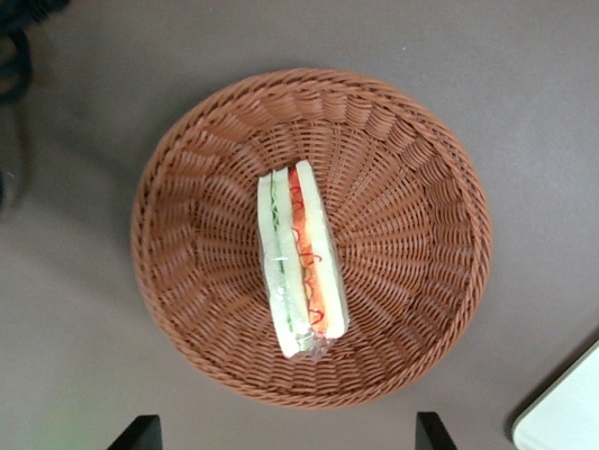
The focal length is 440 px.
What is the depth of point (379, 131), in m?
0.349
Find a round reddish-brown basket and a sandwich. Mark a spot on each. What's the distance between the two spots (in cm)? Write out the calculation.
Round reddish-brown basket: pixel (421, 225), depth ≈ 39.2 cm
Sandwich: pixel (299, 262), depth ≈ 32.2 cm
Gap across the image ≈ 10.9 cm
Depth gap = 39.2 - 32.2 = 7.0 cm
Straight-line distance = √(gap across the image² + depth gap²) = √(10.9² + 7.0²) = 13.0 cm
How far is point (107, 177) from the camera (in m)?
0.380
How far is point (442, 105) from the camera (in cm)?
36.7
